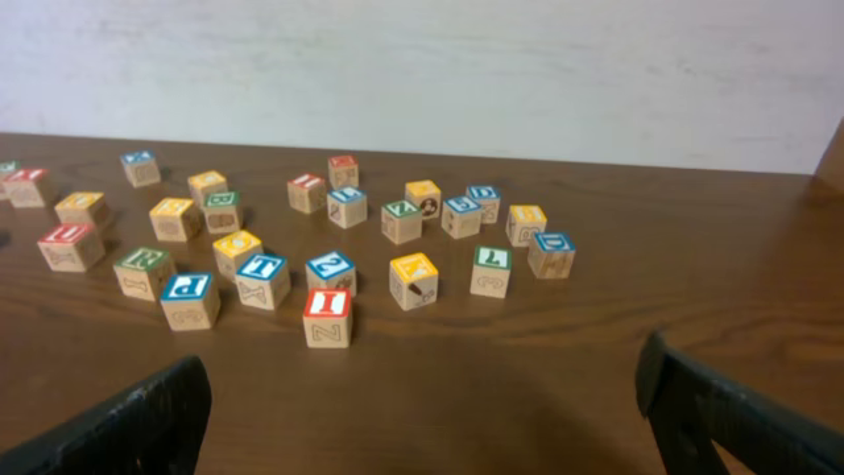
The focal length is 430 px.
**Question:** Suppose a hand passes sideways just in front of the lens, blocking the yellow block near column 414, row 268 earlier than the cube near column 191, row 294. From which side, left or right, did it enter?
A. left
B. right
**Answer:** B

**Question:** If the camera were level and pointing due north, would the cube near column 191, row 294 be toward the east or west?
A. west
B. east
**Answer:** A

